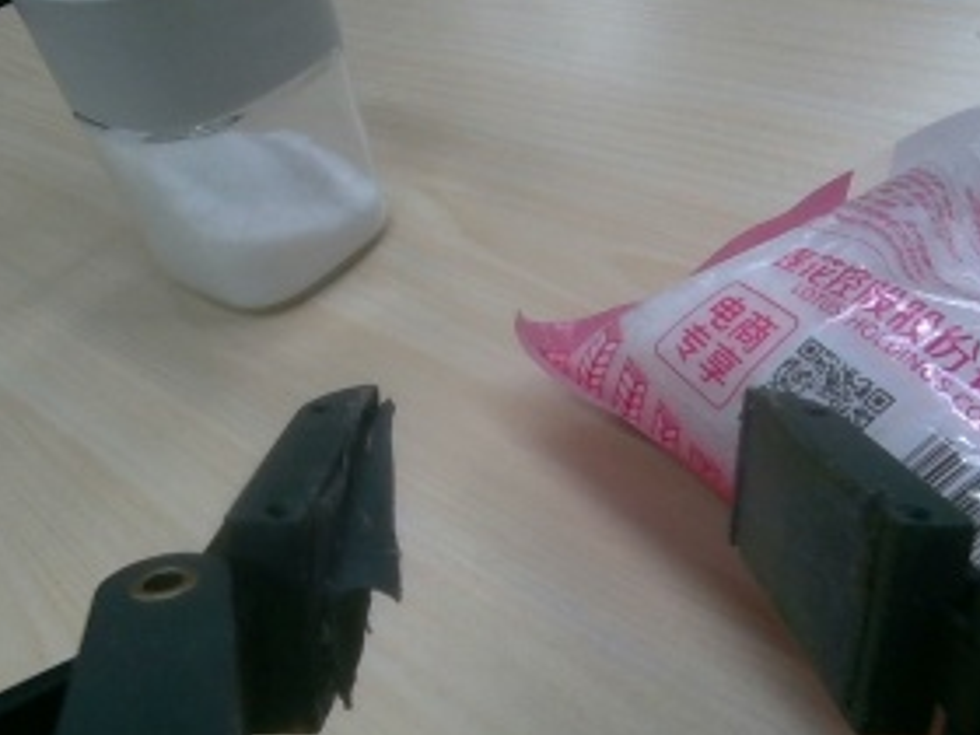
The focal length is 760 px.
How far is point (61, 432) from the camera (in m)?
0.23
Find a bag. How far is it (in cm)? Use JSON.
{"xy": [974, 337], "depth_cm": 13.1}
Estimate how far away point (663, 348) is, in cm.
16.9
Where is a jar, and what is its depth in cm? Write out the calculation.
Location: (222, 141)
Endpoints: (103, 157), (341, 31)
Apparent span = √((341 - 103)² + (157 - 31)²) = 269 px
True span ≈ 8.1 cm
Distance from the camera = focal length × true span / apparent span = 760 × 8.1 / 269 = 22.9 cm
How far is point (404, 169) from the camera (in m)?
0.31
